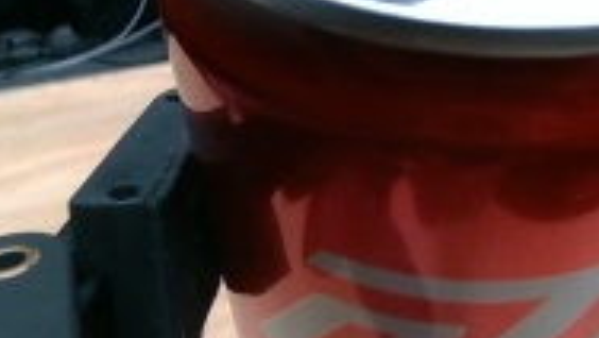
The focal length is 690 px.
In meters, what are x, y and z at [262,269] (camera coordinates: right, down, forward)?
(-0.004, 0.011, 0.078)

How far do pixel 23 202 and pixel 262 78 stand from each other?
379 millimetres

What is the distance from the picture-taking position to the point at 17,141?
1.497 ft

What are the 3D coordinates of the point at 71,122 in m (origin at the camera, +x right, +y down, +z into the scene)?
(-0.150, -0.032, 0.475)

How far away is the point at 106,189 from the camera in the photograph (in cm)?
7.7

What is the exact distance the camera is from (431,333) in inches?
2.79

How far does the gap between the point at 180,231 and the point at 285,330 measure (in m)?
0.016

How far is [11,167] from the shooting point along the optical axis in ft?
1.426

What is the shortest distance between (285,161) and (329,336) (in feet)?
0.077

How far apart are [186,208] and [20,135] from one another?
417 millimetres

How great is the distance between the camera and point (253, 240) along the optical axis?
0.249 ft

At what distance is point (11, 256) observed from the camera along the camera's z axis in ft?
0.245

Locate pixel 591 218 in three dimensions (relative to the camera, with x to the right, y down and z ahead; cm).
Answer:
(2.6, 0.4, 6.1)

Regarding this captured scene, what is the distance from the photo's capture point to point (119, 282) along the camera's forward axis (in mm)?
76

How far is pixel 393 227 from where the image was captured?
63 mm

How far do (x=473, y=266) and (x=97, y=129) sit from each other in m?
0.431

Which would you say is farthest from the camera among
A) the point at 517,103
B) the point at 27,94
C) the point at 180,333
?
the point at 27,94

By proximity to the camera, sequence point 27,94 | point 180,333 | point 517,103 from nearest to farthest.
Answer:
point 517,103, point 180,333, point 27,94

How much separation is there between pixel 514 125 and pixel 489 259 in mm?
15

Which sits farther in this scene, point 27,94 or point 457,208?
point 27,94

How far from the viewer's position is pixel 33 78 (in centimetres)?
182.0

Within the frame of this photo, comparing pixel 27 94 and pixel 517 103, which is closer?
pixel 517 103

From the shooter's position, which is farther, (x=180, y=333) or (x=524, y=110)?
(x=180, y=333)
